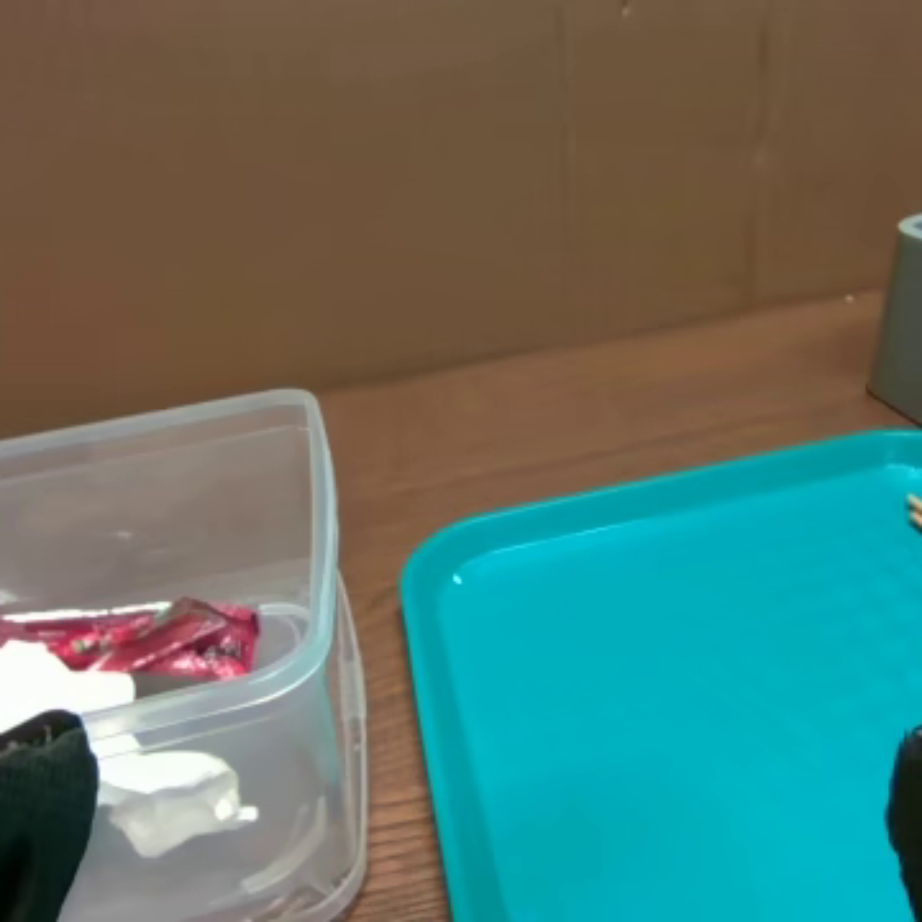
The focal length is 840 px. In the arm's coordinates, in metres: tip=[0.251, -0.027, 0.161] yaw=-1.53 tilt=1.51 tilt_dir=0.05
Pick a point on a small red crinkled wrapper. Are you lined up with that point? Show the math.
Small red crinkled wrapper: at (190, 638)
Going straight down, the gripper lands: below the image
Gap right in the image ~ -0.136 m
Gap up in the image ~ 0.186 m
Image right, in the arm's axes = (cos(yaw), sin(yaw)) = (cos(-1.53), sin(-1.53)) = (0.041, -0.999)
Image up, in the arm's axes = (-sin(yaw), cos(yaw)) = (0.999, 0.041)
Move = gap right * image right + gap up * image up = -0.136 * (0.041, -0.999) + 0.186 * (0.999, 0.041) = (0.180, 0.143) m
Target = tip + move = (0.251, -0.027) + (0.180, 0.143) = (0.431, 0.116) m
Length of the move = sqrt(0.180**2 + 0.143**2) = 0.230 m
Lined up (within 0.02 m)? 0.230 >= 0.02, so no
